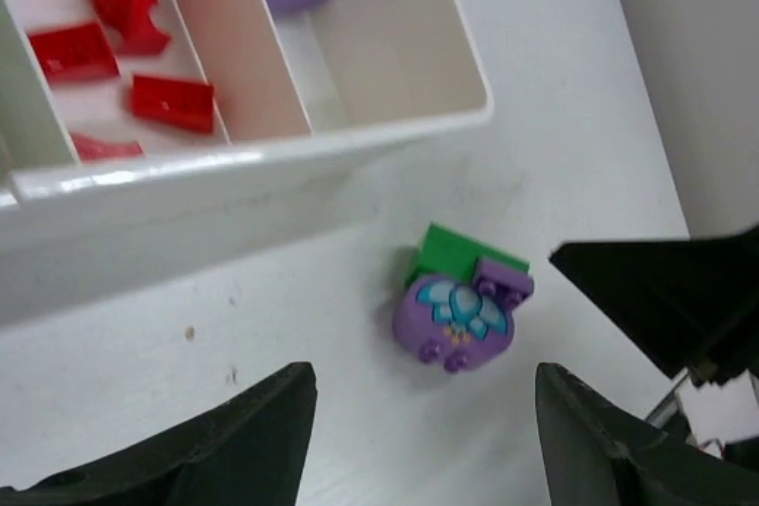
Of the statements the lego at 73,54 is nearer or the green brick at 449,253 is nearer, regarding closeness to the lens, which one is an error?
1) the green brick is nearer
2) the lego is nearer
1)
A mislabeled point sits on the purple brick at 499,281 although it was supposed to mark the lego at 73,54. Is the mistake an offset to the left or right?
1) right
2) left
1)
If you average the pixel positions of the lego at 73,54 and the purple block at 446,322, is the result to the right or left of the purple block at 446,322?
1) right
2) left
2)
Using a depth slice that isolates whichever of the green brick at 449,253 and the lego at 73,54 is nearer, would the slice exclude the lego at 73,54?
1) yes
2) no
2)
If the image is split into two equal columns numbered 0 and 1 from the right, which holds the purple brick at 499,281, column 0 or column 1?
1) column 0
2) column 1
1)
